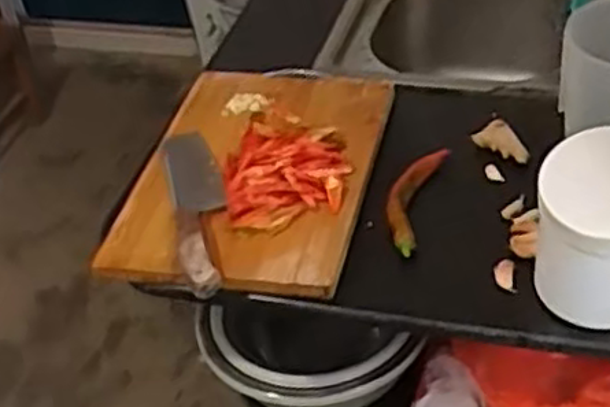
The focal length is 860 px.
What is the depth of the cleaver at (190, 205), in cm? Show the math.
Endpoints: (187, 132), (213, 294)
Real size ≈ 16.3 cm
Size in the image = √((213 − 187)² + (294 − 132)²) = 164 px
Depth = focal length × real size ÷ size in the image = 860 × 16.3 ÷ 164 = 85.5 cm
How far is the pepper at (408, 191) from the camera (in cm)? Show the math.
Endpoints: (443, 148), (404, 258)
Real size ≈ 11.8 cm
Size in the image = √((443 − 404)² + (258 − 148)²) = 117 px
Depth = focal length × real size ÷ size in the image = 860 × 11.8 ÷ 117 = 86.7 cm
